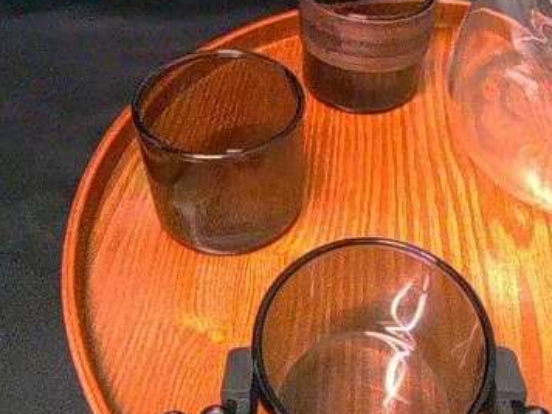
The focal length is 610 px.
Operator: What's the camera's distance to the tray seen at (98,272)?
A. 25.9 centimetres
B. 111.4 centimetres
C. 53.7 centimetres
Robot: A
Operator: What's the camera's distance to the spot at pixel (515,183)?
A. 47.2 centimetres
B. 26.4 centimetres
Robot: B
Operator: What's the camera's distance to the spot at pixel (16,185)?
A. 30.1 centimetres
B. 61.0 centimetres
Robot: A
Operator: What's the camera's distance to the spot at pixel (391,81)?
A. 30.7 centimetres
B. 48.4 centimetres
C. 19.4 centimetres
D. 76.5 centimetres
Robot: A
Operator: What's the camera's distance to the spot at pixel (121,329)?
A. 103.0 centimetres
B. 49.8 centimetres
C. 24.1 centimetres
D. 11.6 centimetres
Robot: C
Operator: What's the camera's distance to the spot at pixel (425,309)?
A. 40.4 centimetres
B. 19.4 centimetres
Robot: B
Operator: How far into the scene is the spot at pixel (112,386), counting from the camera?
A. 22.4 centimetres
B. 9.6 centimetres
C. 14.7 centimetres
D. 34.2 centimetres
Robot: A
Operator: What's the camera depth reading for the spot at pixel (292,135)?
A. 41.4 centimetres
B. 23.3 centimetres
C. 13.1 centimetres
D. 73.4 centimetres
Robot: B
